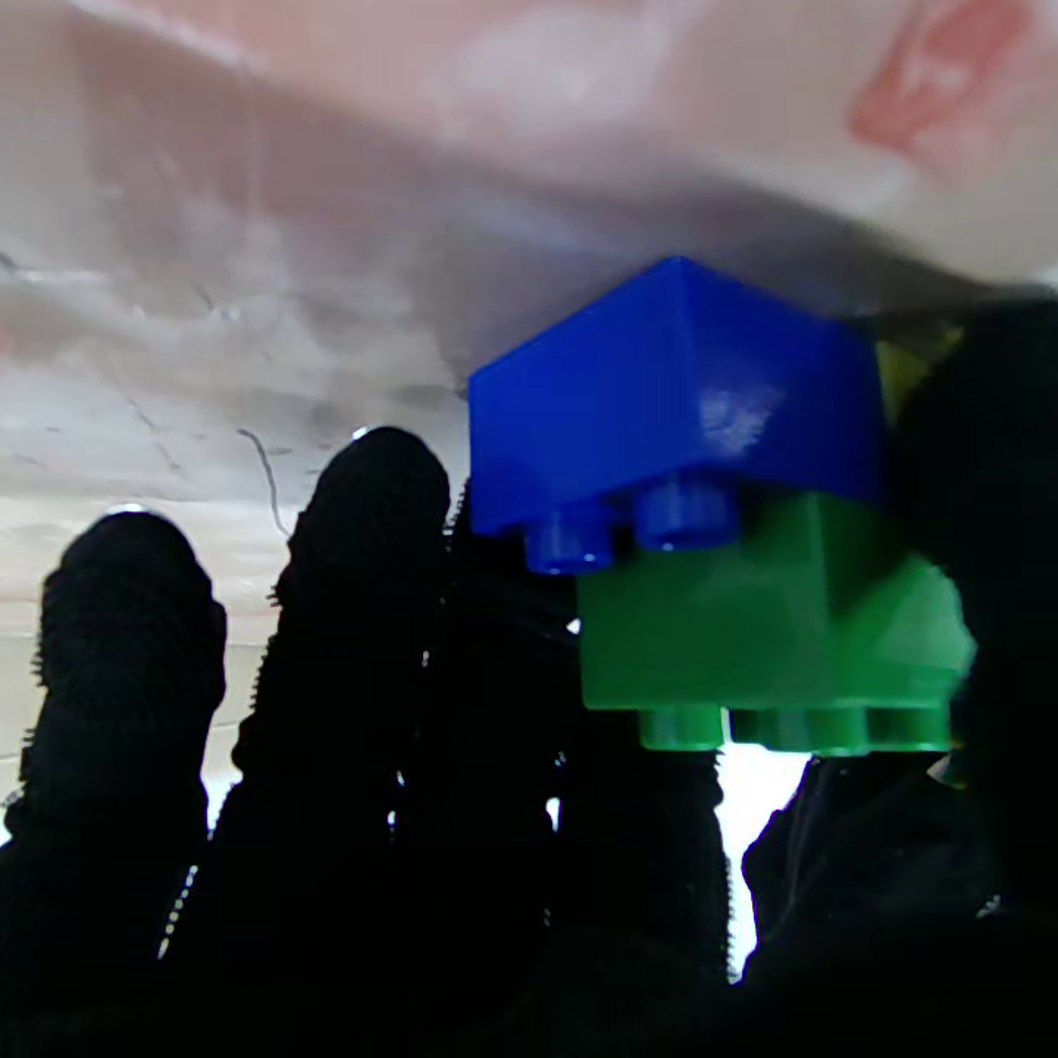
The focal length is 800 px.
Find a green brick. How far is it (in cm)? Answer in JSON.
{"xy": [786, 629], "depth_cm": 7.1}
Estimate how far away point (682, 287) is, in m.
0.07
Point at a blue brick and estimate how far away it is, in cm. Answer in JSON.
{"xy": [688, 398], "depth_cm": 6.5}
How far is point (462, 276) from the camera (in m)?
0.07
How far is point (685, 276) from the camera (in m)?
0.07
